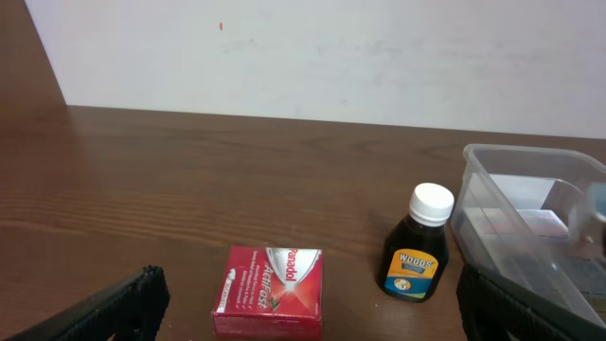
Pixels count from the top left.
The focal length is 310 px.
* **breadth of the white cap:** 3.1 centimeters.
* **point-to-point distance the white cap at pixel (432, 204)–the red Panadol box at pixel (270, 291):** 14.4 centimeters.
